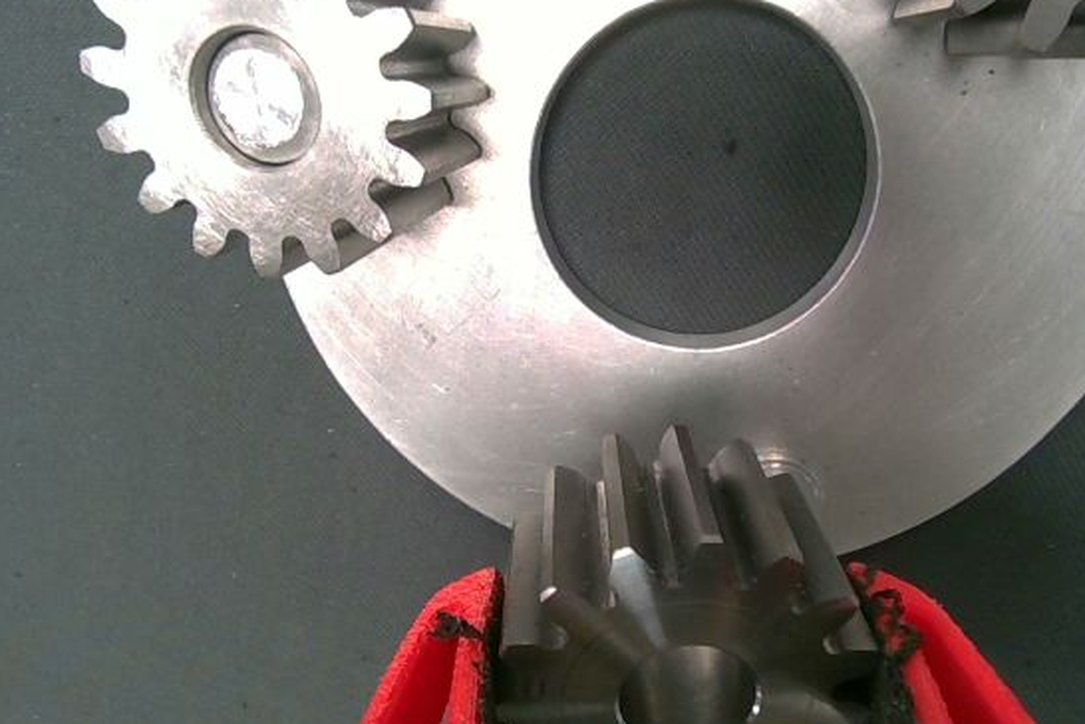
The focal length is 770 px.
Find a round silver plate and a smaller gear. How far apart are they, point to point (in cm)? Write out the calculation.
Round silver plate: pixel (998, 271), depth: about 12.0 cm
Smaller gear: pixel (688, 647), depth: about 8.1 cm
Gap across the image: about 7.0 cm
Depth gap = 12.0 - 8.1 = 3.9 cm
Straight-line distance = sqrt(gap across the image^2 + depth gap^2) = sqrt(7.0^2 + 3.9^2) = 8.0 cm
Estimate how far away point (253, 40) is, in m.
0.09
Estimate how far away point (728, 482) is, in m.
0.09
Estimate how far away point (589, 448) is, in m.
0.14
